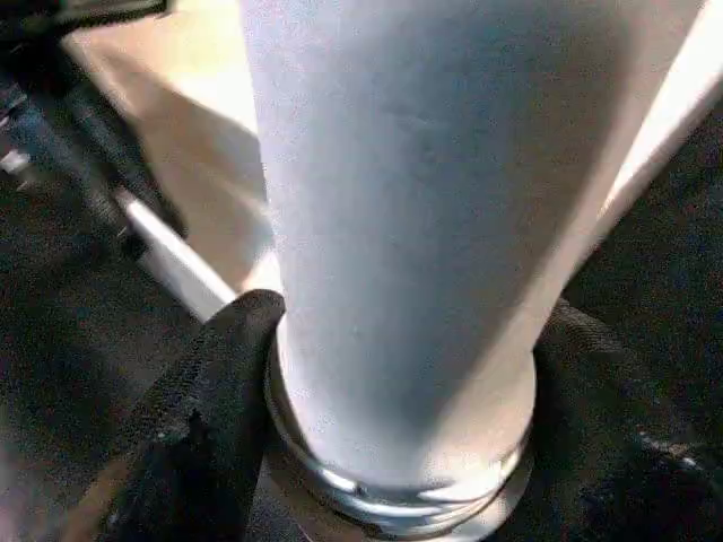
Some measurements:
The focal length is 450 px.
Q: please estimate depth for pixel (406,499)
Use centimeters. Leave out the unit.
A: 7.6
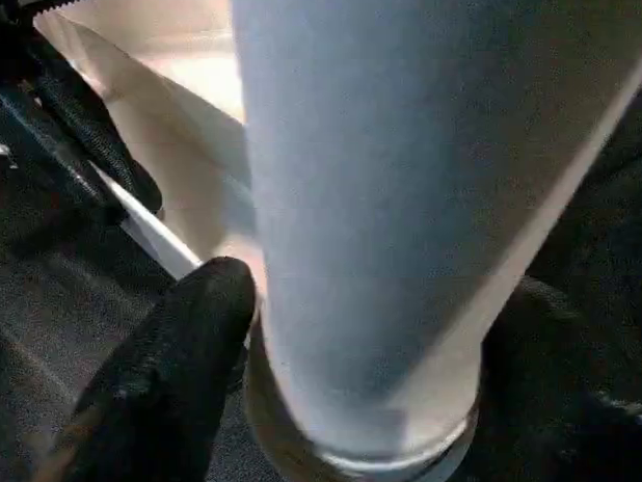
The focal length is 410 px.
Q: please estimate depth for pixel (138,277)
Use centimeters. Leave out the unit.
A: 20.7
